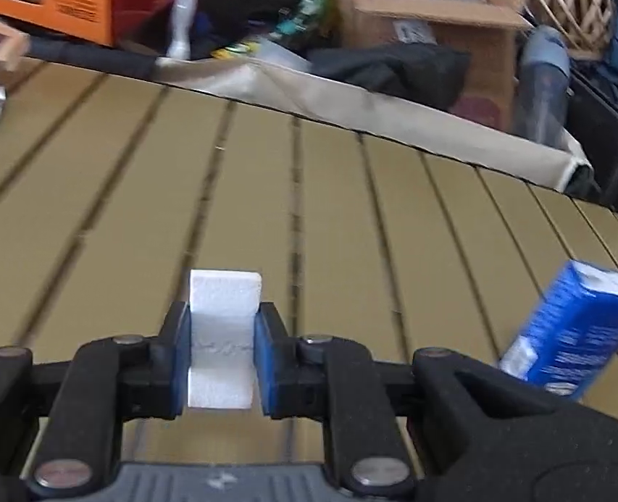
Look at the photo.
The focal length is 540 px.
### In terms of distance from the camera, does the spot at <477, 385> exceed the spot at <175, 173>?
No

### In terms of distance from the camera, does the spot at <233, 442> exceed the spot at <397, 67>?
No

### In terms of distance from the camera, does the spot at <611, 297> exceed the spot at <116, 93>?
No

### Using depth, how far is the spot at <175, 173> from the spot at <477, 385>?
29.3 cm

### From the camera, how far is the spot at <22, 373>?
8.3 cm

